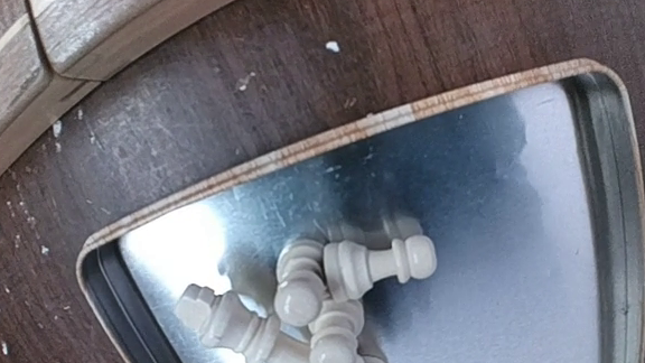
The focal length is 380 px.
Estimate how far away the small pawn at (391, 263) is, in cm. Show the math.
Actual span ≈ 2.8 cm
Endpoints: (325, 273), (436, 257)
Span in the image = √((436 − 325)² + (273 − 257)²) = 112 px
Distance = focal length × actual span / span in the image = 380 × 2.8 / 112 = 9.5 cm
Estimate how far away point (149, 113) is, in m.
0.09
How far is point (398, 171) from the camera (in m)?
0.10
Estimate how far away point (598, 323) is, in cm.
12.0
